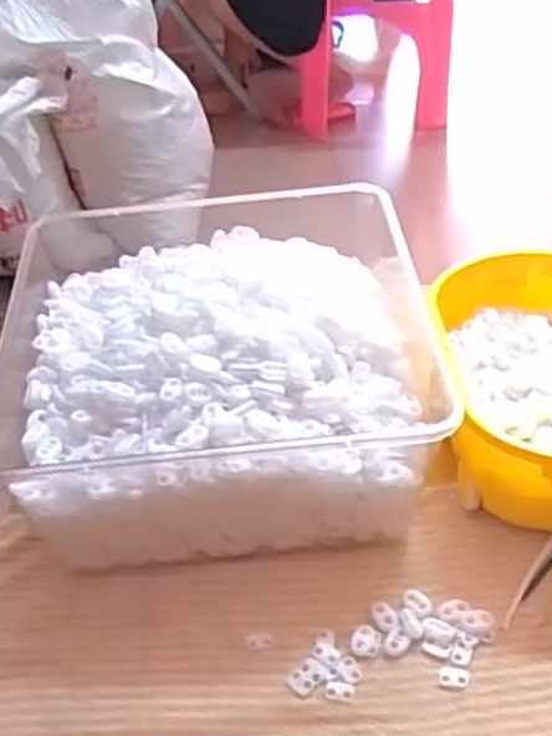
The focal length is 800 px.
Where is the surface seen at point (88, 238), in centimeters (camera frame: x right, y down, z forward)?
(-38.2, -26.2, 165.8)

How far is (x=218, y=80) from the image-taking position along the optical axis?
2.254 m

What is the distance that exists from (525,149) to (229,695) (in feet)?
7.192

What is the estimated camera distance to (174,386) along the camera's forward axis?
53.3 centimetres

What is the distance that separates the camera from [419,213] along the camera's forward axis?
83.71 inches

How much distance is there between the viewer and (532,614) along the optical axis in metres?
0.528

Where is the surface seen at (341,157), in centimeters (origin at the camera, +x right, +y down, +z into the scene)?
(18.2, -58.2, 227.7)

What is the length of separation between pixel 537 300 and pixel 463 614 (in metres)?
0.291

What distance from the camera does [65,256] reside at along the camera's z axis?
161.8cm

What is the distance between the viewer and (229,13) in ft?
7.617

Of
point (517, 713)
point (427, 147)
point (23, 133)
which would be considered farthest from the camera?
point (427, 147)

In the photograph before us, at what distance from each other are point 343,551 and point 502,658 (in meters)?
0.133

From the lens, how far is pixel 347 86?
7.770 feet

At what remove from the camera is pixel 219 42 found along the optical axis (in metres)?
2.278

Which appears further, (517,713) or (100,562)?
(100,562)

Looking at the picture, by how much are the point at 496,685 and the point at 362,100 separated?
2.113m

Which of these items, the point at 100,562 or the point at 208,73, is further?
the point at 208,73

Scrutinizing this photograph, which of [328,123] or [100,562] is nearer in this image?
[100,562]

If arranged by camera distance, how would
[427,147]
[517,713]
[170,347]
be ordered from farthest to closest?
[427,147] → [170,347] → [517,713]

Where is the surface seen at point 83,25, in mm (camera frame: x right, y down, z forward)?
(-379, -672, 1640)

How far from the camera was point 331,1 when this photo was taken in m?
1.991

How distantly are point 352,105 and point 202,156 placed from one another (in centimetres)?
66.8

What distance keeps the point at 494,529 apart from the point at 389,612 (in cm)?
11.0
